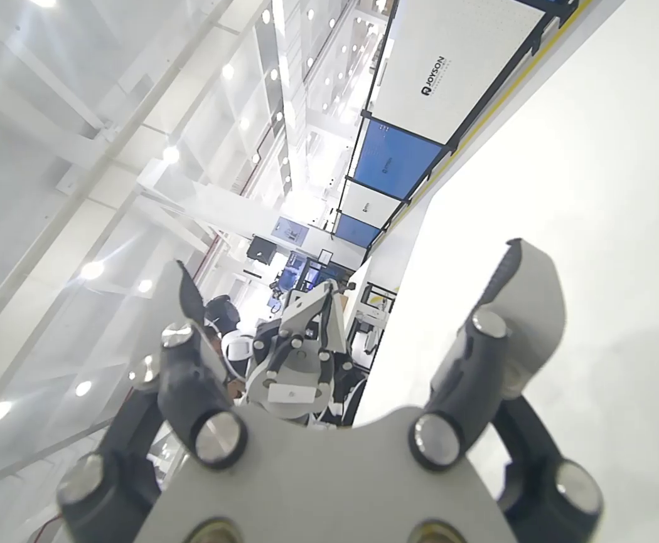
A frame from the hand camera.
Estimate how far from the lens the point at (91, 311) is.
A) 3.73 m B) 5.86 m
A) 3.73 m

Is the point at (189, 45) nearer to the camera than the point at (394, 43), or the other way round?
A) the point at (189, 45) B) the point at (394, 43)
B) the point at (394, 43)

what is distance of the point at (245, 103) to the camera
A) 17.67 m B) 4.13 m C) 8.55 m D) 36.54 m
B) 4.13 m

how far the point at (394, 43) from the point at (91, 311)
A) 1.02 m B) 4.38 m C) 0.49 m D) 2.11 m
B) 4.38 m

Please report the distance between the lens and the point at (412, 319).
A) 0.24 m B) 0.53 m C) 2.52 m D) 1.15 m
B) 0.53 m

